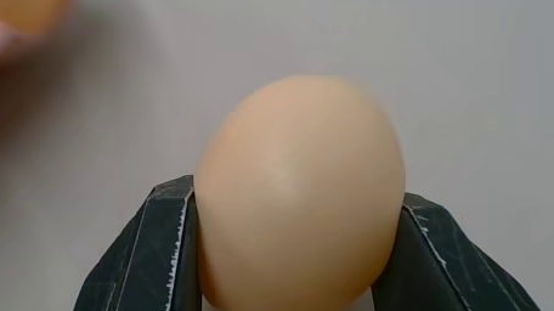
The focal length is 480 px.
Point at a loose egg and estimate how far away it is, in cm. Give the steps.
Location: (300, 187)
Edge pixels: (198, 211), (402, 198)
Apparent size = √((402 − 198)² + (211 − 198)²) = 204 px
True size ≈ 3.4 cm
Distance = focal length × true size / apparent size = 480 × 3.4 / 204 = 8.0 cm
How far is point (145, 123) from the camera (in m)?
0.121
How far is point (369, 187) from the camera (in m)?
0.076
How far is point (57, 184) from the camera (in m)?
0.111
